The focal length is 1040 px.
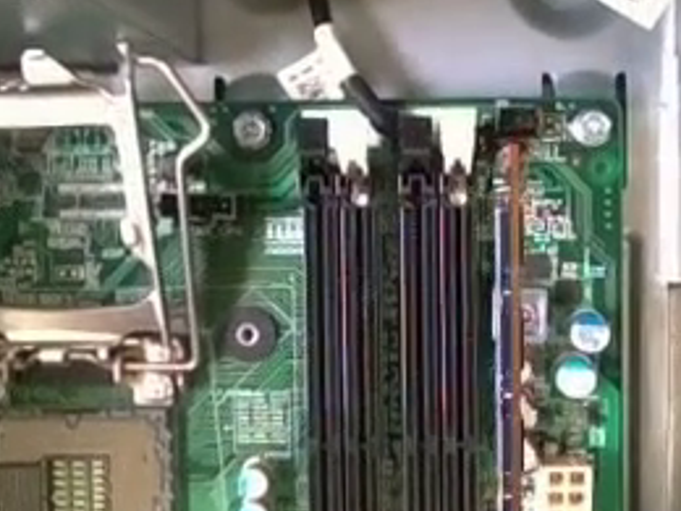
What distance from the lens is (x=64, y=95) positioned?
201mm

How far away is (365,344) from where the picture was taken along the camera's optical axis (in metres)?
0.217

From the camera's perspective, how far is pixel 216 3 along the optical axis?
232 mm

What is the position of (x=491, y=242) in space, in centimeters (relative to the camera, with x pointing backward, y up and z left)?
(-21.8, 0.3, -3.2)

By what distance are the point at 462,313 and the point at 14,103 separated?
0.096 meters

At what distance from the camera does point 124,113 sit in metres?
0.201

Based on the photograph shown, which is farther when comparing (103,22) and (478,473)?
(478,473)

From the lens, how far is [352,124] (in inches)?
8.06

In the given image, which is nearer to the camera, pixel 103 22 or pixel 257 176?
pixel 103 22

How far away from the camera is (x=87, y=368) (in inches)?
8.93

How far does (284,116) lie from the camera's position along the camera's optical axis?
8.74 inches

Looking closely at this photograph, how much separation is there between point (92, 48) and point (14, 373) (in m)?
0.074

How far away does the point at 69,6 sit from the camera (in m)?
0.168

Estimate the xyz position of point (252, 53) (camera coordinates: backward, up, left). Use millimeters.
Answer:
(-232, 44, 19)

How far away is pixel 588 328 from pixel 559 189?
30 mm

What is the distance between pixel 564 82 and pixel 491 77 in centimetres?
1.6

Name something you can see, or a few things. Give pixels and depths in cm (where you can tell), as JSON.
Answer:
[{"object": "ram", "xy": [512, 370]}, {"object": "open CPU socket", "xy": [77, 501], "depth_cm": 22.9}]

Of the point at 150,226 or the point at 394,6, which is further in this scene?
the point at 394,6
